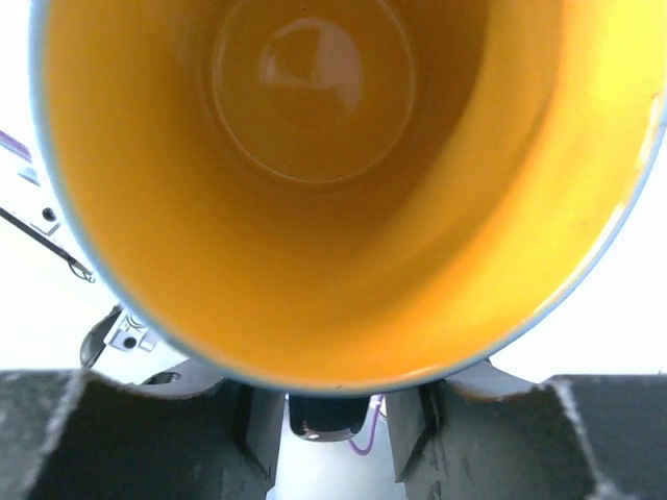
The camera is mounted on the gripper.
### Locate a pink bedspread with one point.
Not in this picture.

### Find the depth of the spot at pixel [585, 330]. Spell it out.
Seventeen inches.

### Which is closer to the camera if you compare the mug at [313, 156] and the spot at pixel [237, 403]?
The spot at pixel [237, 403].

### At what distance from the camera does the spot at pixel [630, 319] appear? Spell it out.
Fifteen inches.

